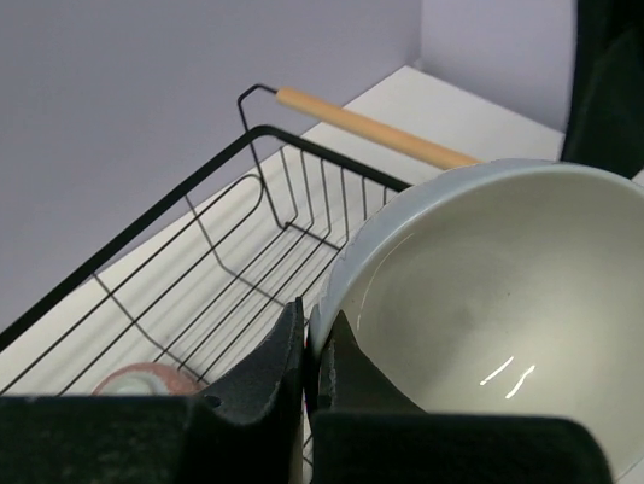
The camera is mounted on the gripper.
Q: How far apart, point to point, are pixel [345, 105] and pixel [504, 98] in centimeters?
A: 27 cm
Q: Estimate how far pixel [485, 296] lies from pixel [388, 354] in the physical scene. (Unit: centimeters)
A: 4 cm
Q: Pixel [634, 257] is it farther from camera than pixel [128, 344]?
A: nope
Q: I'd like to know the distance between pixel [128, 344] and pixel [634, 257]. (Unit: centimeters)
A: 52 cm
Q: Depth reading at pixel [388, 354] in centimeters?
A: 17 cm
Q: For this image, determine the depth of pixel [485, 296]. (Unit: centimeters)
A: 17 cm
